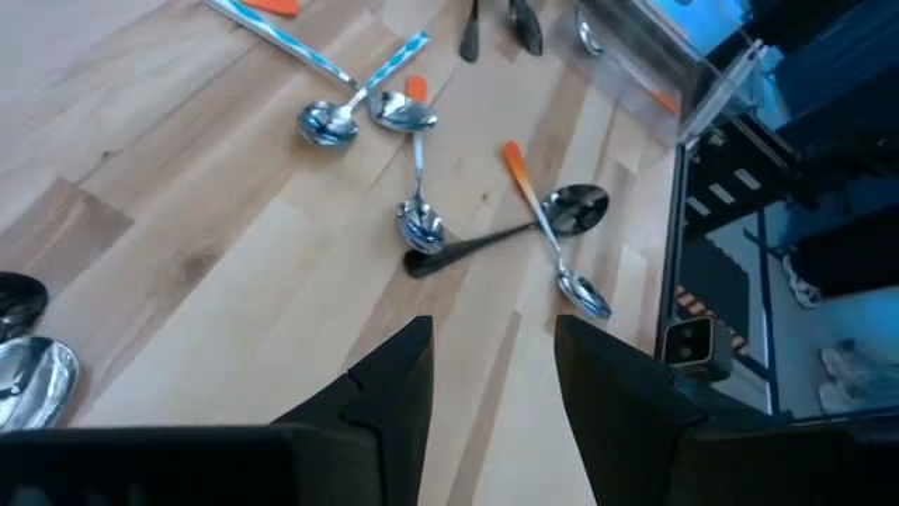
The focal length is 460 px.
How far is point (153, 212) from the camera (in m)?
0.24
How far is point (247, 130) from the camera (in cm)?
28.9
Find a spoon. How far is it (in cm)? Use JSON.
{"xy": [579, 288], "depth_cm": 36.7}
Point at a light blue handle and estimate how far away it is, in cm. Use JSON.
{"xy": [419, 40], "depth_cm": 39.7}
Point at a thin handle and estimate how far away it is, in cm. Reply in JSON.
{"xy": [423, 264], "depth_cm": 31.1}
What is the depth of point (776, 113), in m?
3.02
